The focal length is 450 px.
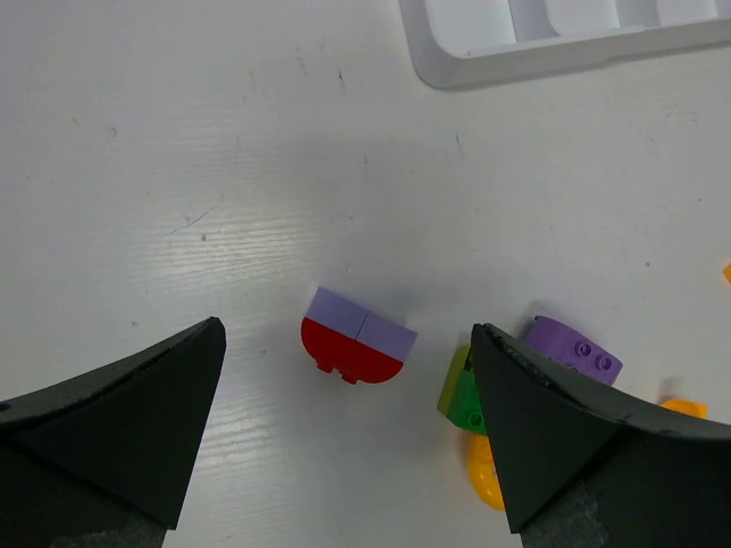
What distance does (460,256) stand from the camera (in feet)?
0.975

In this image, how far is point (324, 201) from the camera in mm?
285

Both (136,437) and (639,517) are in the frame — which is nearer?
(639,517)

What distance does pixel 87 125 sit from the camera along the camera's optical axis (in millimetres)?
265

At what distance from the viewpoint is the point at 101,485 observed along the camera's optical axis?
0.271 feet

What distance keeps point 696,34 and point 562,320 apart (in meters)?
0.217

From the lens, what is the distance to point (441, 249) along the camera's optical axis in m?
0.295

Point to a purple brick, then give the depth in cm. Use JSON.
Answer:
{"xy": [573, 348], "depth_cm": 26.8}

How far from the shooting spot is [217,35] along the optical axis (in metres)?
0.277

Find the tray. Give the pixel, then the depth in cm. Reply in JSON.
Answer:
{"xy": [560, 39], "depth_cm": 26.5}

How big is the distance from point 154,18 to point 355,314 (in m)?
0.219

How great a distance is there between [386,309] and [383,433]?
0.261 ft

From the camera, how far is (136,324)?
267 millimetres

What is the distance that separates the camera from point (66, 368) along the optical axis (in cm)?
26.1

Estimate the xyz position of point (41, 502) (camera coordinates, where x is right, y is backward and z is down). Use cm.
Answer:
(-5.0, -6.8, 3.5)

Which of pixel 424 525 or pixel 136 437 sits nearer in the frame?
pixel 136 437

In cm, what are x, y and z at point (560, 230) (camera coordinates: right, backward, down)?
(13.6, -30.8, -3.2)

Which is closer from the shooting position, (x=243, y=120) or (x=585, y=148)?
(x=243, y=120)
